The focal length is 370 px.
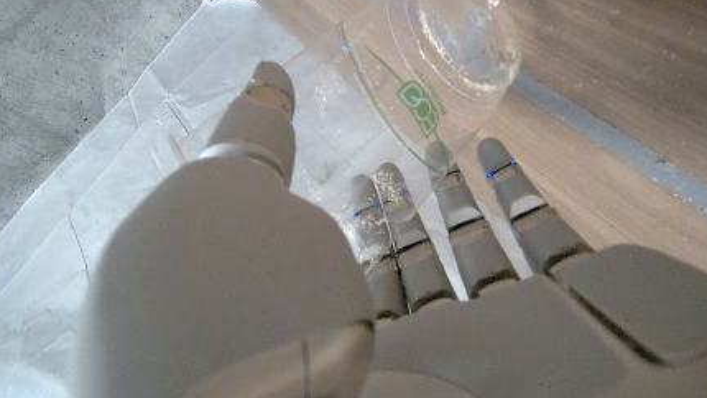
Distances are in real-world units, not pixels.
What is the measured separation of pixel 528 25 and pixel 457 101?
62 millimetres

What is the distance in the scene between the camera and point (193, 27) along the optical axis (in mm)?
863

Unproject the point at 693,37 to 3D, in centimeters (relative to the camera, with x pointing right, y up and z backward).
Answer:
(10.5, 4.6, -10.9)

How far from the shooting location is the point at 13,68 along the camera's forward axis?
775 millimetres

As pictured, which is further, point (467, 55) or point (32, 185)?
point (32, 185)

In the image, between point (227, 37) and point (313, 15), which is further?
point (227, 37)

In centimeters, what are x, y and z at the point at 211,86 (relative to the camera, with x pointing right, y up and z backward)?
(-28.8, 21.1, -76.9)

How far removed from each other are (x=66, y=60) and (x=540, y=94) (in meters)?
0.970

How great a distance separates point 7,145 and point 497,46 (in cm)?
107.7

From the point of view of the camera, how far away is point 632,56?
0.431ft

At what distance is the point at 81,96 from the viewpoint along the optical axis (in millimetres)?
873

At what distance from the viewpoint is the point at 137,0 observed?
32.66 inches

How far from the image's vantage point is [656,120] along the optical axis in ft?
0.467

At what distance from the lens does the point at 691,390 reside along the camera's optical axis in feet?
0.150

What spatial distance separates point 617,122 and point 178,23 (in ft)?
3.206

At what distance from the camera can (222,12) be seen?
82.7cm

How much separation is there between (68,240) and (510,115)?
0.889 m

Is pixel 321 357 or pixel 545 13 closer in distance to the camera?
pixel 321 357

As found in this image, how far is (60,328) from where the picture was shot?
0.677 metres

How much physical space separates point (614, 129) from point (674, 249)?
8.1cm

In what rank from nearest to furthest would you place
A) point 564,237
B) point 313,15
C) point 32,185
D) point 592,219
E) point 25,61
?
1. point 564,237
2. point 592,219
3. point 313,15
4. point 25,61
5. point 32,185

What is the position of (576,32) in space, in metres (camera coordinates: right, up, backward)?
(0.090, 0.062, -0.145)

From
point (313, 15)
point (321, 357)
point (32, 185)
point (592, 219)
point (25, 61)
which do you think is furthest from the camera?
point (32, 185)
